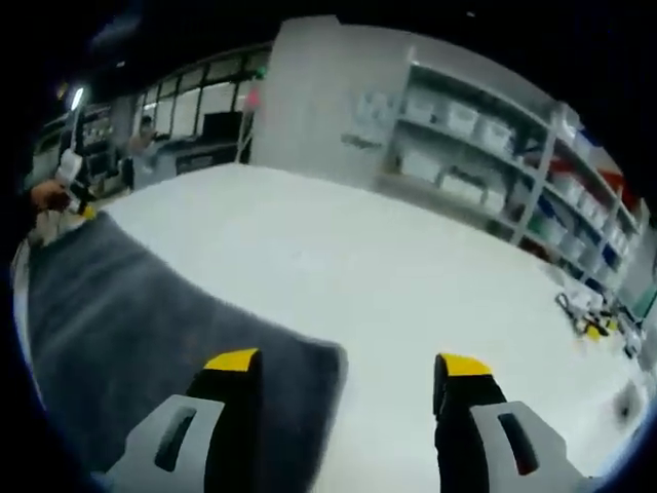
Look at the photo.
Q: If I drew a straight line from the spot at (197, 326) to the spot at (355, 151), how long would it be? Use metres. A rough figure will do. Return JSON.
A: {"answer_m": 3.0}
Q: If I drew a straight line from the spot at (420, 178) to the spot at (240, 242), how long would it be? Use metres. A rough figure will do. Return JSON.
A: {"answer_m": 2.3}
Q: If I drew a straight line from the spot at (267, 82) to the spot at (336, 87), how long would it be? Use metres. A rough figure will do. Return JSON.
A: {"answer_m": 1.1}
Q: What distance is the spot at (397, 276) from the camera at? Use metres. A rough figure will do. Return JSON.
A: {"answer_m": 0.4}
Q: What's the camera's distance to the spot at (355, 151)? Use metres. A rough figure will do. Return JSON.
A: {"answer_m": 2.7}
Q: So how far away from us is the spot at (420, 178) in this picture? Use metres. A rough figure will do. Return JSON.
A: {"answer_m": 2.2}
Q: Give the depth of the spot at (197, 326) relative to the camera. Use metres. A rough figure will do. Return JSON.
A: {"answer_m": 0.2}
